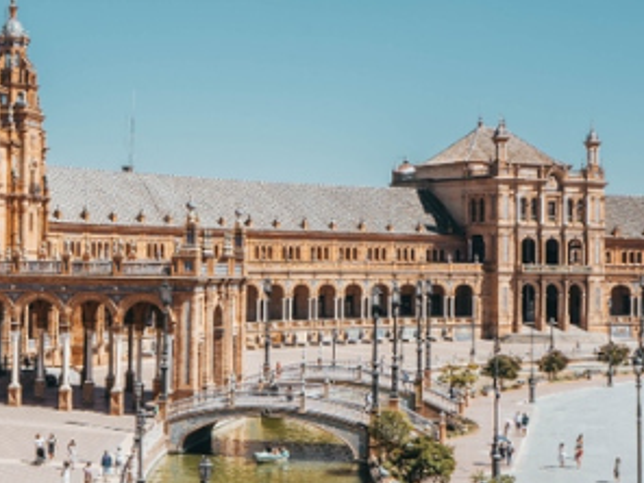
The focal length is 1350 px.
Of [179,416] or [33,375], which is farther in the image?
[33,375]

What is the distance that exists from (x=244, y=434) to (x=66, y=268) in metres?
13.6

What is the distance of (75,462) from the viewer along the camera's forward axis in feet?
179

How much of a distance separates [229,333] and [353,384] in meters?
7.57

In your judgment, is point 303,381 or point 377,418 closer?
point 377,418

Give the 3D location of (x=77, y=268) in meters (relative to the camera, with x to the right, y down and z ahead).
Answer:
(-13.07, 1.47, 71.49)

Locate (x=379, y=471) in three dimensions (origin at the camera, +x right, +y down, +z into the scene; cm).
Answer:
(246, 1010, 6055)

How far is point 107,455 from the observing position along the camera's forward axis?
53.5 metres

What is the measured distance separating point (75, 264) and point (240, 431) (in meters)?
13.4

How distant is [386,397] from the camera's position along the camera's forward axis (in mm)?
76836

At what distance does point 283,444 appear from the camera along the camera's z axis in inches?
2782

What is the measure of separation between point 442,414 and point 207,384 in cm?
1292

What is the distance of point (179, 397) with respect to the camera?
6939 cm

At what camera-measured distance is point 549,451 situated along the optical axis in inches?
2707

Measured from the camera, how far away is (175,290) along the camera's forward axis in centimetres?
6918

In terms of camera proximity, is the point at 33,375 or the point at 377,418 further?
the point at 33,375

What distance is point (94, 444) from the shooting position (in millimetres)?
58915

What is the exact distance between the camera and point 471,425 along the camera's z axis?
75.6 m

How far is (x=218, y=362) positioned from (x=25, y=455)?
21280 millimetres

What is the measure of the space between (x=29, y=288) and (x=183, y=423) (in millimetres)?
12476

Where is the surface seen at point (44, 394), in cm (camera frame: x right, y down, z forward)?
(-1495, 834, 7197)
